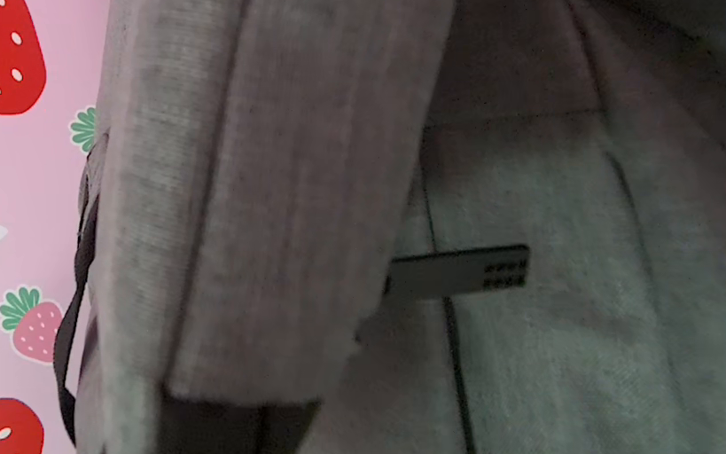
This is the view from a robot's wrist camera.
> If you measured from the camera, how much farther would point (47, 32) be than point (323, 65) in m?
roughly 0.604 m
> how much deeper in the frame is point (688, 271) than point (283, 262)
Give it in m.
roughly 0.076 m
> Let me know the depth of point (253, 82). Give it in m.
roughly 0.060 m
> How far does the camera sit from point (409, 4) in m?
roughly 0.064 m
